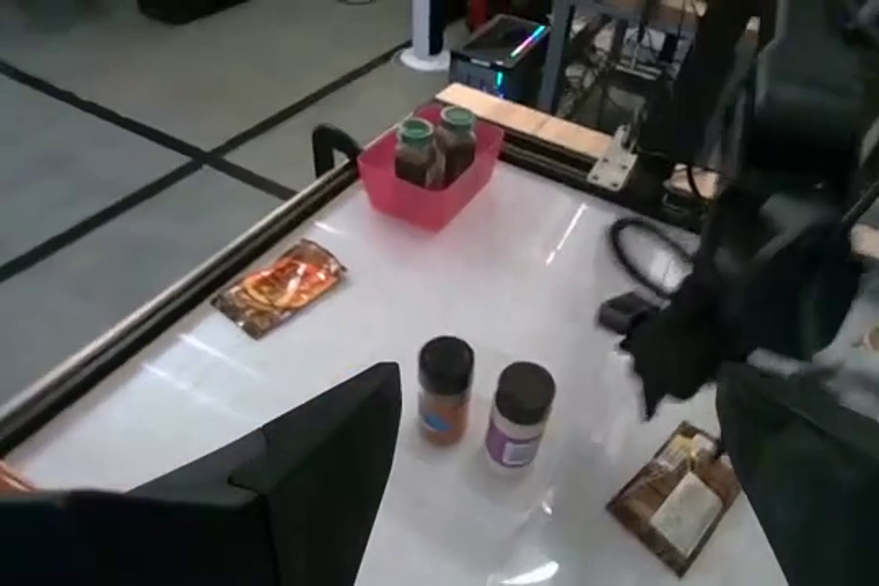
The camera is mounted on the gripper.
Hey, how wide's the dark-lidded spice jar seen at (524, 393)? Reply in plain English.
Just about 4.2 centimetres.
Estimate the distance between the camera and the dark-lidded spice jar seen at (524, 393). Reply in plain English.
Close to 39.2 centimetres.
